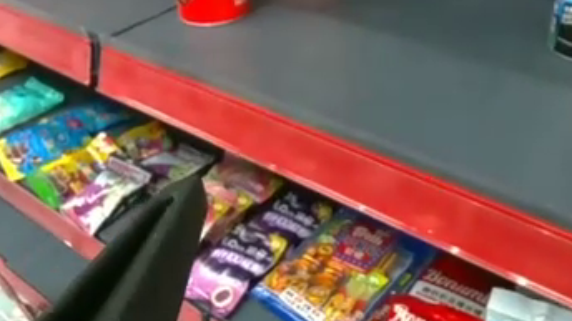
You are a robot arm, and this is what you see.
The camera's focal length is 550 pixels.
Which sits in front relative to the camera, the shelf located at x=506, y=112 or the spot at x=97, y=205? The shelf located at x=506, y=112
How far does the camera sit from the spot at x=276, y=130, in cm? 38.9 cm
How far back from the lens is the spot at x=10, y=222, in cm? 160.0 cm
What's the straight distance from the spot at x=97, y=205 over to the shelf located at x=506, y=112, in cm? 76.9 cm
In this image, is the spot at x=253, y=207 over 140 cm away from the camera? No
